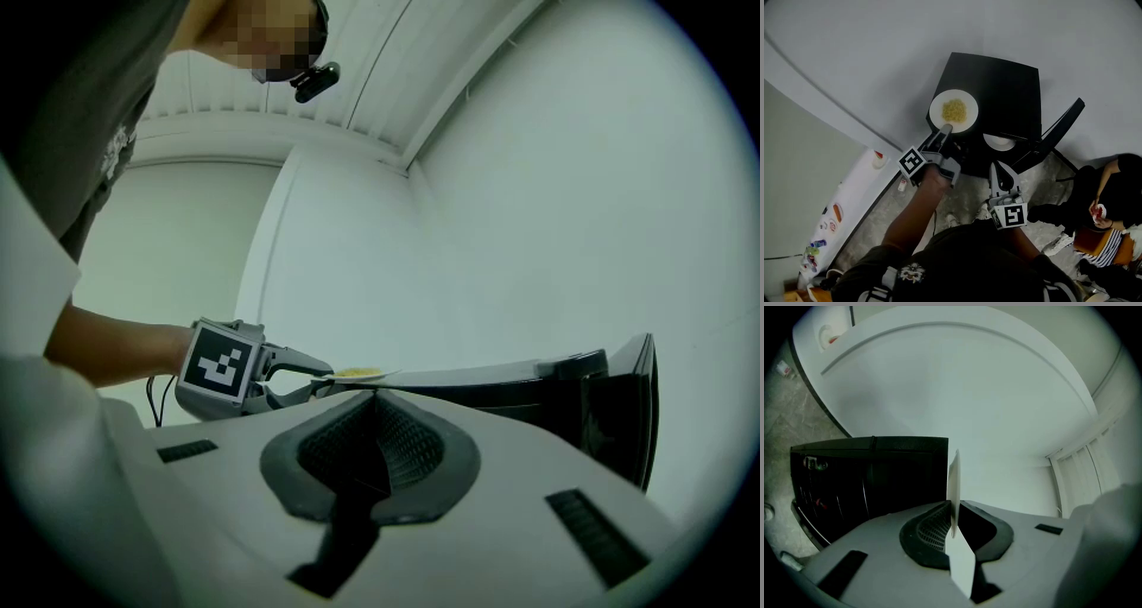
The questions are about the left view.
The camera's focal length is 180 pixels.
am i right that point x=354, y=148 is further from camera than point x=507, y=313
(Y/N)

Y

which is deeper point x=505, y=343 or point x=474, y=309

point x=474, y=309

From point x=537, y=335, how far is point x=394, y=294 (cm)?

roughly 67.7 cm

